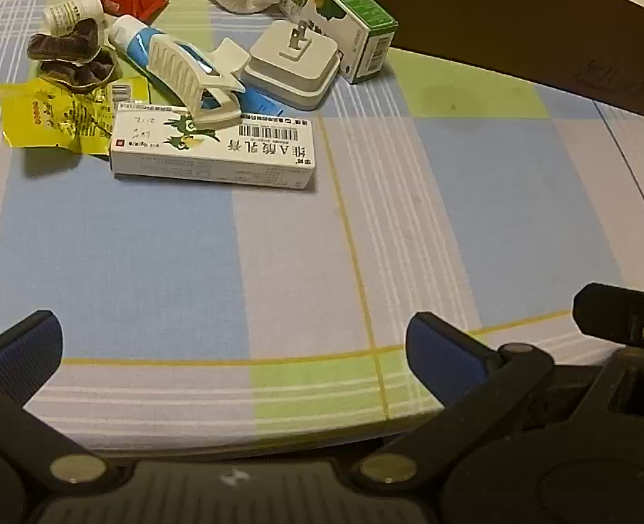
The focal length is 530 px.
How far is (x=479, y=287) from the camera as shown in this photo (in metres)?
0.345

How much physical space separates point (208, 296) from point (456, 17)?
0.306m

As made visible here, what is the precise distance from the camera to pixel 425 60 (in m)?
0.441

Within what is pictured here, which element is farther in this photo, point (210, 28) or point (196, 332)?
point (210, 28)

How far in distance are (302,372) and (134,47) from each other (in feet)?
0.851

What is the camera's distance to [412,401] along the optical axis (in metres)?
0.299

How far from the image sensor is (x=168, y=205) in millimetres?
320

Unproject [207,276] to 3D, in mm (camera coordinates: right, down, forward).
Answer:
(-66, 9, 305)

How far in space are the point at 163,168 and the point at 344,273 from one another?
12.9cm

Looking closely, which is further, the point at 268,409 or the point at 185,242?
the point at 185,242

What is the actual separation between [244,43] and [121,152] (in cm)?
16.9

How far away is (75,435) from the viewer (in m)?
0.249

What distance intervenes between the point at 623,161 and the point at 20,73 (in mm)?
534

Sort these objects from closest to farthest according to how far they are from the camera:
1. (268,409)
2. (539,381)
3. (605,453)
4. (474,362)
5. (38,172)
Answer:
(605,453), (539,381), (474,362), (268,409), (38,172)

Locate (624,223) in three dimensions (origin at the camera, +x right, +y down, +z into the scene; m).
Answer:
(0.264, -0.024, 0.406)

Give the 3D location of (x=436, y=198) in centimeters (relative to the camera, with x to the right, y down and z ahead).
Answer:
(8.2, -4.3, 37.1)

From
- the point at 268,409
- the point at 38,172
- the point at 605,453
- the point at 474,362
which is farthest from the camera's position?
the point at 38,172

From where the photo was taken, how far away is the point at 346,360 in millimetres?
302

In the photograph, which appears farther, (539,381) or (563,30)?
(563,30)

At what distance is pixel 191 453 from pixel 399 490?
0.758 ft

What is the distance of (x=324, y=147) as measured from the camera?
1.211ft

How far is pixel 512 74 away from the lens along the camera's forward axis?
45.8cm

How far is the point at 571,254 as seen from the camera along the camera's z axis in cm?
37.6
